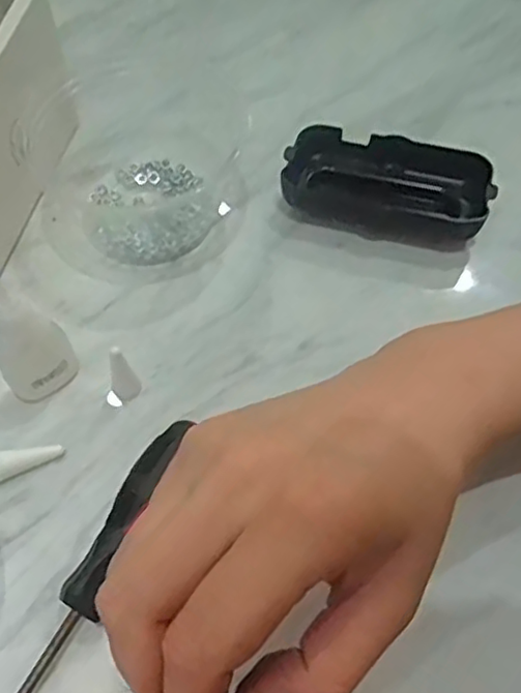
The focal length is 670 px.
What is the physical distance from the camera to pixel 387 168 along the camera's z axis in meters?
0.41

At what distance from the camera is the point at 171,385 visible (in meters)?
0.34

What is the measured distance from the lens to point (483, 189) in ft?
1.28

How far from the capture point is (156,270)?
38.0 centimetres

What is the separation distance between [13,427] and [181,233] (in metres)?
0.14

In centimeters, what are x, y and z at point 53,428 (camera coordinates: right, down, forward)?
(-10.4, 4.1, 33.0)

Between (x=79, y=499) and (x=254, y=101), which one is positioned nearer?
(x=79, y=499)

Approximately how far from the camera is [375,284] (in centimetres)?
37.5

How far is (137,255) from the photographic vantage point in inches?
15.04

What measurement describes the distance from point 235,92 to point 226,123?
3.0 centimetres

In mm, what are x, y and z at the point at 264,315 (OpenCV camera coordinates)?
(2, -15, 370)

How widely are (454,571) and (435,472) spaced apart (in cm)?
11.3

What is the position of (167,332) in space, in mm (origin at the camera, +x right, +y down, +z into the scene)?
(-50, -7, 359)

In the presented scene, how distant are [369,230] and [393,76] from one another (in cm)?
13.0

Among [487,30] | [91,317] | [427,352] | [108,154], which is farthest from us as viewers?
[487,30]

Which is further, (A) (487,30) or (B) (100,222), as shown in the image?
(A) (487,30)

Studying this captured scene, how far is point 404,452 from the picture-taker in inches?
7.76

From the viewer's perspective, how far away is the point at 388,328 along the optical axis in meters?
0.36

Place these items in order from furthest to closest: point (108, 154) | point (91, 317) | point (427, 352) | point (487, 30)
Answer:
1. point (487, 30)
2. point (108, 154)
3. point (91, 317)
4. point (427, 352)

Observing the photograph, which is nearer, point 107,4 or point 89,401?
point 89,401

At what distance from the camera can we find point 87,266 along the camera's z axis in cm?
38.4

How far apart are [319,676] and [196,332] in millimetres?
215

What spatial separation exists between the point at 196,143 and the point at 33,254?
0.390 feet
